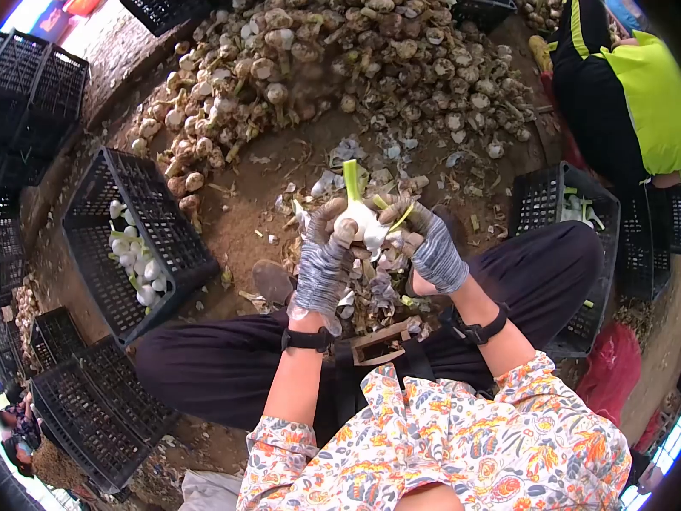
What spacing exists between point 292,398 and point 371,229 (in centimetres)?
24.3

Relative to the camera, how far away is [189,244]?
62.4 centimetres

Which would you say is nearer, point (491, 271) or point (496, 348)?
point (496, 348)

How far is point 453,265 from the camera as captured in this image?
11.27 inches

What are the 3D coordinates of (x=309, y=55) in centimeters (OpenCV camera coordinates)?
(-5.9, -41.9, 42.5)

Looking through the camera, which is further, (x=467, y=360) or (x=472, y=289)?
(x=467, y=360)

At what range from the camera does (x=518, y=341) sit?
294 mm

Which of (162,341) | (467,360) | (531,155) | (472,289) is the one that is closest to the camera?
(472,289)

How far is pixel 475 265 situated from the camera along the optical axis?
0.450 meters

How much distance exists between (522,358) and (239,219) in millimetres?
693

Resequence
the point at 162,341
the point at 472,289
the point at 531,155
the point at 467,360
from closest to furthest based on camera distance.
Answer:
the point at 472,289 → the point at 162,341 → the point at 467,360 → the point at 531,155

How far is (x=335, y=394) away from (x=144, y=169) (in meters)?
0.764

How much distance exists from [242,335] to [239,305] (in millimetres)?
305

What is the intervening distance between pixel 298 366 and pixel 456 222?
51.6 centimetres

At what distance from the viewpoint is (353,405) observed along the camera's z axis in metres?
0.361

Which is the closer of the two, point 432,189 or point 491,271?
point 491,271

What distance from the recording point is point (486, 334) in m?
0.307

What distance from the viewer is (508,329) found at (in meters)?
0.301

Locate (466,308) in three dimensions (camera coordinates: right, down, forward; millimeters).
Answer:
(164, 68, 307)

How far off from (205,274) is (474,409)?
0.683 metres

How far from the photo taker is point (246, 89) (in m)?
0.517

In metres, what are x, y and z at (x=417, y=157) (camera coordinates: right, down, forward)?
(0.201, -0.251, 0.620)

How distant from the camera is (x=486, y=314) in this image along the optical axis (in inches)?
11.71
